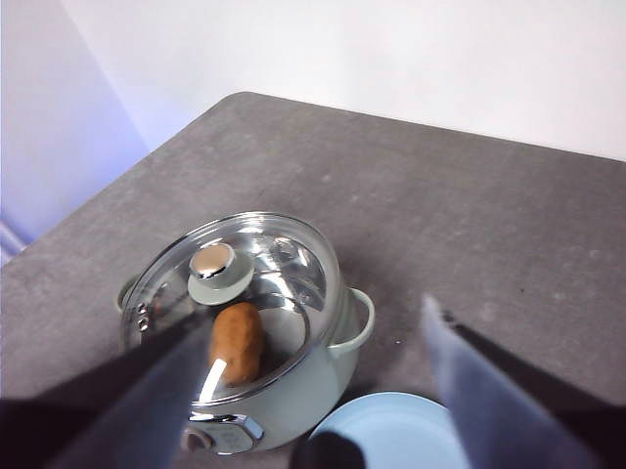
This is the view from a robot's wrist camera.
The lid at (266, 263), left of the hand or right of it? left
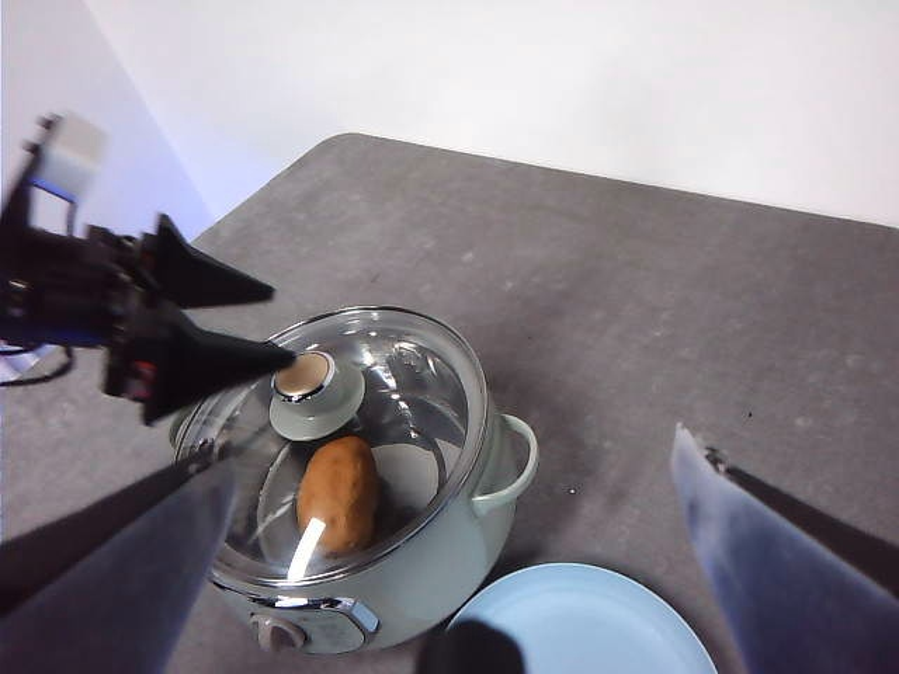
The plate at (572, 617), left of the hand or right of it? right
